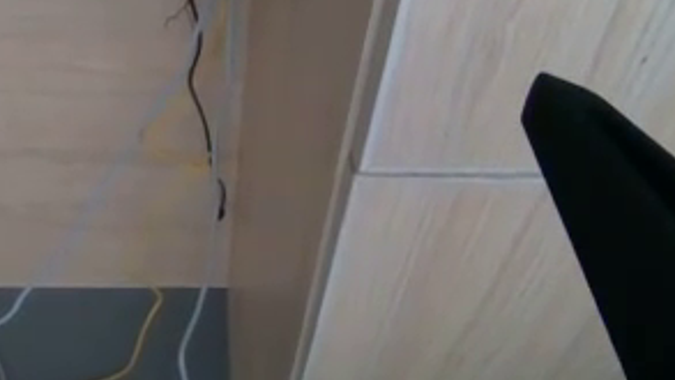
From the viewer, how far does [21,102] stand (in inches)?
34.19

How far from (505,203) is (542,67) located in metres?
0.09

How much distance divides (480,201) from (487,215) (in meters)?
0.01

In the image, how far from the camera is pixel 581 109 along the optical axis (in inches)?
5.04

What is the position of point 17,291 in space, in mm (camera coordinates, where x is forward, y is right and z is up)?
(1133, -498, -162)

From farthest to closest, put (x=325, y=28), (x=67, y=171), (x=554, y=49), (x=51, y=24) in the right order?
(x=67, y=171)
(x=51, y=24)
(x=325, y=28)
(x=554, y=49)

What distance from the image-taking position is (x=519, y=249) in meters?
0.43

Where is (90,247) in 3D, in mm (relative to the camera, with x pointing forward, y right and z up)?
(1097, -366, -88)

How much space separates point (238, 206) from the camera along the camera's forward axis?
931 millimetres

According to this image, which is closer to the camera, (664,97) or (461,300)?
(664,97)

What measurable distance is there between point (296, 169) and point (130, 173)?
53.2cm

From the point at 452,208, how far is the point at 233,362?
72.9cm

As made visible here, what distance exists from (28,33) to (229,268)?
1.517ft

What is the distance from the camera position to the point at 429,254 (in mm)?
426

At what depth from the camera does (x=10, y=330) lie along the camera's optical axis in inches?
43.06

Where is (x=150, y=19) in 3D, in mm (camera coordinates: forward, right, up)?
(806, -204, 188)

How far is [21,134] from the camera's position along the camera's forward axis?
0.91m

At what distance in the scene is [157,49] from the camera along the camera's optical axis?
83.7 centimetres

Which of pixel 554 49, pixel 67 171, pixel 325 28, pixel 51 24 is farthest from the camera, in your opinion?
pixel 67 171

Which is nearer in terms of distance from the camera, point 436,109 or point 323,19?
point 436,109

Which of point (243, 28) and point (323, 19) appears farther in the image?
point (243, 28)

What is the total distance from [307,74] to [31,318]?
0.83m

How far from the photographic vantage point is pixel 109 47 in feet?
2.71
